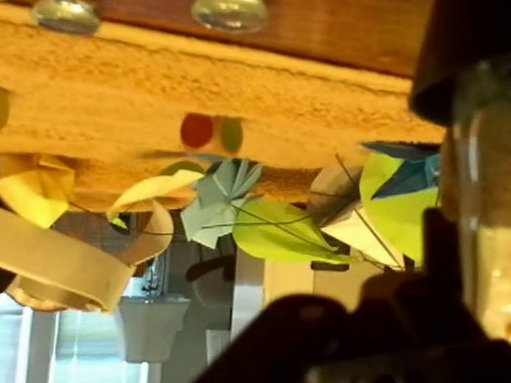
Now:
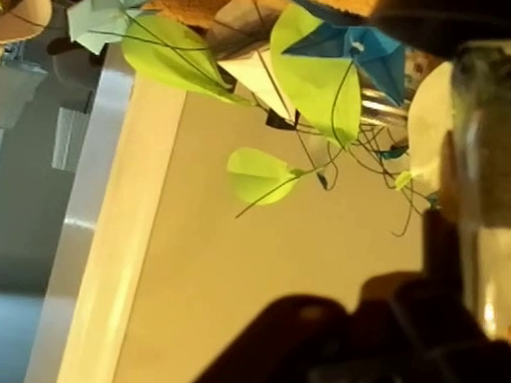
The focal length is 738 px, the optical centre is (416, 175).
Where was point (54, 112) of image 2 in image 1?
[202, 335]
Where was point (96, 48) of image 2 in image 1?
[211, 243]
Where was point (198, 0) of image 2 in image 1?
[293, 178]
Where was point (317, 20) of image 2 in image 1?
[397, 161]
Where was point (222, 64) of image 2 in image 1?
[326, 230]
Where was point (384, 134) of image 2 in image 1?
hidden
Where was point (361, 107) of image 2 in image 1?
hidden
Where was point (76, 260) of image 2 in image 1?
out of view
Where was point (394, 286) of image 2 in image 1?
on the gripper
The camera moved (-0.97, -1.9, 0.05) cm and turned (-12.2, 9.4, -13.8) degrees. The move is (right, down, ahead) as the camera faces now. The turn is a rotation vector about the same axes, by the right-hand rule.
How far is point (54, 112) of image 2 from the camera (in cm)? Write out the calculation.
In image 1: (202, 335)
Lens distortion: small
Corrected for the turn = (202, 335) rotated by (12.2, -9.4, 13.8) degrees = (53, 109)
Disparity in y = 109 - 112 = -3 px, too small to triangulate
Depth by eye ≈ 455.4 cm
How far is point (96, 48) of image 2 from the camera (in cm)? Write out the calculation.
In image 1: (211, 243)
Lens distortion: small
Corrected for the turn = (211, 243) rotated by (12.2, -9.4, 13.8) degrees = (79, 15)
Disparity in y = 15 - 48 = -33 px
Pixels from centre = 15 - 175 = -160 px
Depth = (focal length * move down - pixels from centre * move ahead) / disparity = (738 * (-1.9) - (-160) * 0.05) / (-33) = (-1402.2 - (-8)) / (-33) = -1394.2 / (-33) = 42.2 cm
